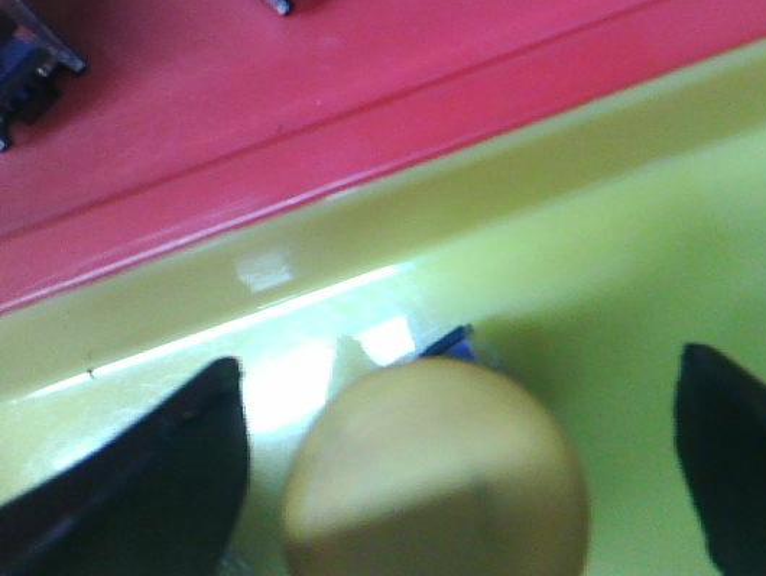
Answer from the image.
Seen from the gripper's frame, the fingertips reach the red tray seen at 489,7 by moving 0.4 cm right, 5.7 cm up and 7.9 cm forward.
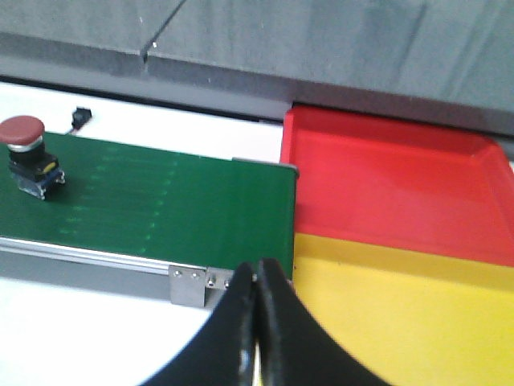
Seen from the gripper's frame, the fingertips reach the yellow plastic tray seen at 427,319 by moving 17.4 cm right, 20.4 cm down and 23.9 cm forward.
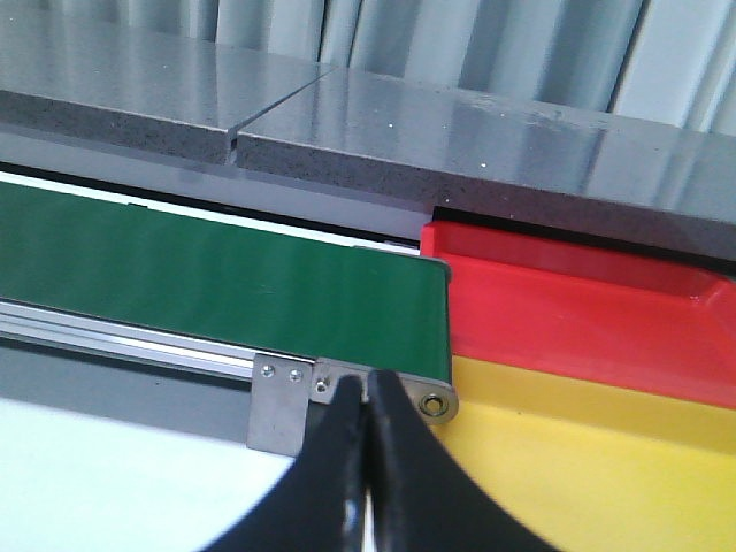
Seen from the gripper's frame, the fingertips reach the yellow plastic tray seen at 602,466 by moving 14.7 cm right, 17.9 cm down and 19.9 cm forward.
